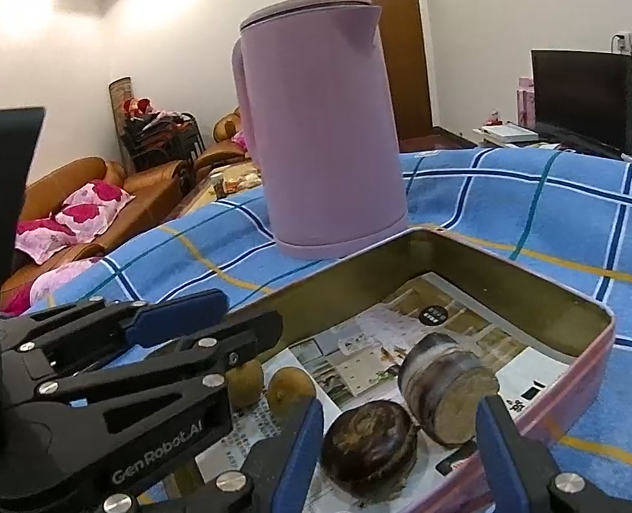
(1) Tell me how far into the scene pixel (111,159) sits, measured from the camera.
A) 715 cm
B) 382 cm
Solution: B) 382 cm
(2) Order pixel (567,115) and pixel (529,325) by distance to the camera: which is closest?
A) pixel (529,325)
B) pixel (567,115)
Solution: A) pixel (529,325)
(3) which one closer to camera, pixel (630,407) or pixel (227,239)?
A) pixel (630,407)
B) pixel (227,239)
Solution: A) pixel (630,407)
